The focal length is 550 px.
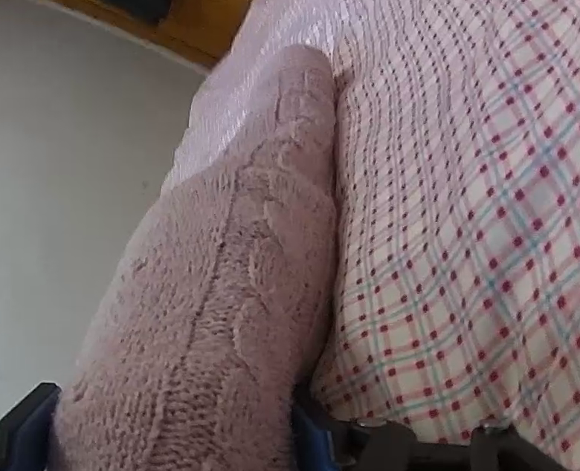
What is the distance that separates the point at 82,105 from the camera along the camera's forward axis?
3.35 meters

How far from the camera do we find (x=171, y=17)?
3261mm

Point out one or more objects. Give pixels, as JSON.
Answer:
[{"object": "bedsheet", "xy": [542, 173]}]

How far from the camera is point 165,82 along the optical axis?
384.9 cm

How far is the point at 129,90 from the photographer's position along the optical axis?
12.077 feet

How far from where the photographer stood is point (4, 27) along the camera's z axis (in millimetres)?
3530

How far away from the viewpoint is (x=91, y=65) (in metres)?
3.67

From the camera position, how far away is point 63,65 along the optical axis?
3.54 metres
